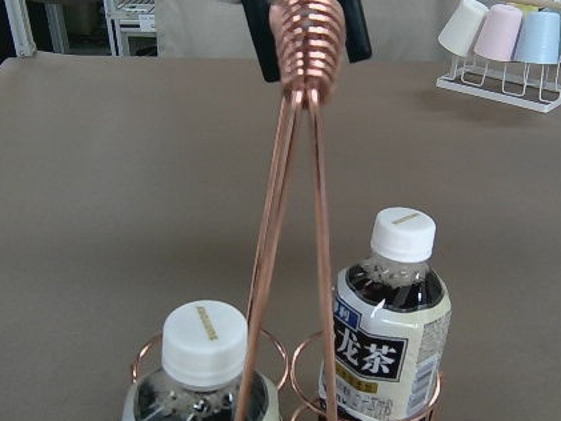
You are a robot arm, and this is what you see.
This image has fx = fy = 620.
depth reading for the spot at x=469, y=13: 1.09 m.
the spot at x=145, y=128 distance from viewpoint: 1.01 m.
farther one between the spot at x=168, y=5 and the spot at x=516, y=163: The spot at x=168, y=5.
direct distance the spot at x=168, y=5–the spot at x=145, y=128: 1.03 m.
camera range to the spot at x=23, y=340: 0.57 m.
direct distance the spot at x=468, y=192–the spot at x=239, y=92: 0.53 m.
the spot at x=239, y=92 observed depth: 1.17 m.
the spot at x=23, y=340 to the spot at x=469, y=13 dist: 0.91 m.
